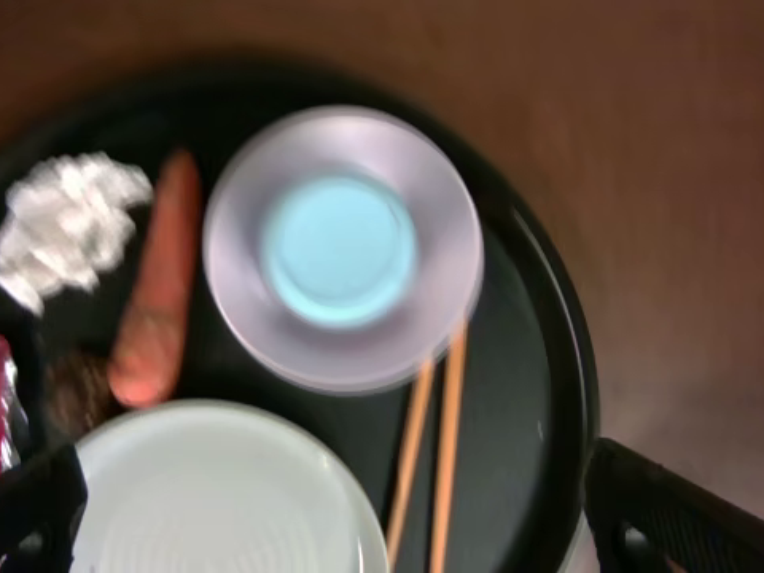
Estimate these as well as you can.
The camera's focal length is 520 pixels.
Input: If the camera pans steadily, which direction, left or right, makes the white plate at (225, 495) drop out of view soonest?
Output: right
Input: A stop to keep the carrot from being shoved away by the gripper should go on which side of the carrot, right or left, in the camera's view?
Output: left
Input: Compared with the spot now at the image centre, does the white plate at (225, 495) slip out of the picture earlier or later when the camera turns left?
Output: later
